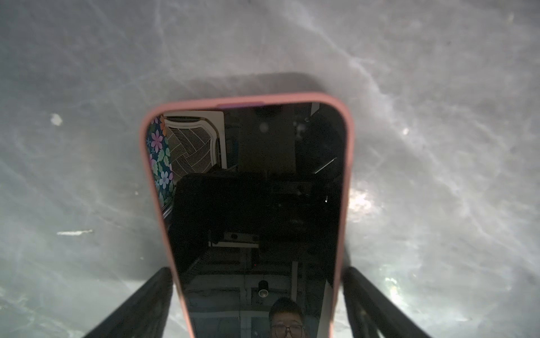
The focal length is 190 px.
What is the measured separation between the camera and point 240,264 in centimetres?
9.1

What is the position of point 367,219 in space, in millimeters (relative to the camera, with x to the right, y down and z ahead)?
(49, 20, 85)

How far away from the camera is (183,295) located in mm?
95

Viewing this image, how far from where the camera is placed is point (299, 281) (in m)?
0.092

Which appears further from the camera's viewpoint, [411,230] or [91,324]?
[91,324]

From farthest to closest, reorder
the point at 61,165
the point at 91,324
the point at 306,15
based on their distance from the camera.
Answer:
1. the point at 91,324
2. the point at 61,165
3. the point at 306,15

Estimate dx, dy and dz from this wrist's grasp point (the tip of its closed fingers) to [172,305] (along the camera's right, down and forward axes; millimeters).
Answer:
(-49, 22, 15)

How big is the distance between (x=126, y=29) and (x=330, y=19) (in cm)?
6.9

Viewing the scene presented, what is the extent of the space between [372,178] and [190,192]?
7.8 cm

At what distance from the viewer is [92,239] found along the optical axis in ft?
0.314

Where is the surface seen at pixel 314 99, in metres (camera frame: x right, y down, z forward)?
(0.019, -0.024, 0.066)

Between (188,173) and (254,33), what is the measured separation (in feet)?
0.183

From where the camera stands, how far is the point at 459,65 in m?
0.064

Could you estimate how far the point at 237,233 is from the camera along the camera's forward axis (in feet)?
0.286

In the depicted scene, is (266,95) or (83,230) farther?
(83,230)

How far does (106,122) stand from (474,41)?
0.135 metres

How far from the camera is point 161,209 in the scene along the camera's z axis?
0.085 meters

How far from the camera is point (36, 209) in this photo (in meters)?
0.091

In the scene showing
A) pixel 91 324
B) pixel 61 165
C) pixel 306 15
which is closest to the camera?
pixel 306 15

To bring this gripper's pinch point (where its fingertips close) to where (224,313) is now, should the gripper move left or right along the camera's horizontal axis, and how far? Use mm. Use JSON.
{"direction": "left", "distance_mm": 17}

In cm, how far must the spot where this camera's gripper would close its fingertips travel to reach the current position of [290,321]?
2.7

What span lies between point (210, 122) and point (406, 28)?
73mm

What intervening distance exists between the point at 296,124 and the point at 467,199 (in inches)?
3.14

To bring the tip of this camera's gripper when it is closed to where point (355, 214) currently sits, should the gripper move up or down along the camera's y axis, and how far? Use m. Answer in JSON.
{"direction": "up", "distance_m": 0.032}

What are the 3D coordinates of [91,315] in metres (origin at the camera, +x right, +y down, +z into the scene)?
(-0.102, 0.083, 0.114)

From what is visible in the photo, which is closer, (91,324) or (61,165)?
(61,165)

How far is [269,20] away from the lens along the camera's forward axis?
6.2 cm
